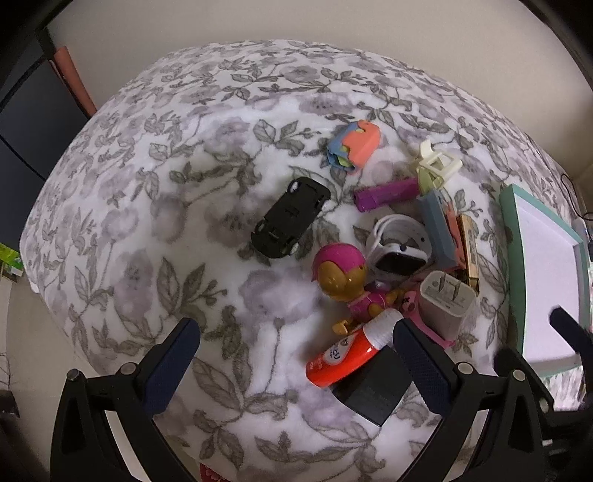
Operator: Is the red-and-white tube near (347, 358) in excess of 0.075 meters from the lens?
Robot: yes
Operator: Estimate the distance that separates the red-and-white tube near (347, 358) and the black block near (374, 389). Use m. Roughly is fine.
Robot: 0.03 meters
Operator: The floral blanket near (148, 208) is how far from the camera? Use m. Roughly is fine.
Robot: 0.21 meters
Operator: Distance of the white smartwatch near (398, 247) from the lens? Use m. Roughly is fine.
Robot: 0.15 meters
Operator: Depth comparison between the black toy car near (291, 217) and the black block near (374, 389): which is farther?
Robot: the black toy car
Operator: Give the depth of the white charger near (447, 302) relative to the camera. Use m. Roughly is fine.
Robot: 0.13 meters
Operator: How far away does the purple cylinder near (387, 193) sit from the point where this was shot? Use m. Roughly is fine.
Robot: 0.20 meters
Operator: Is the spot at pixel (416, 274) less than 0.08 meters out from the lens?
Robot: no
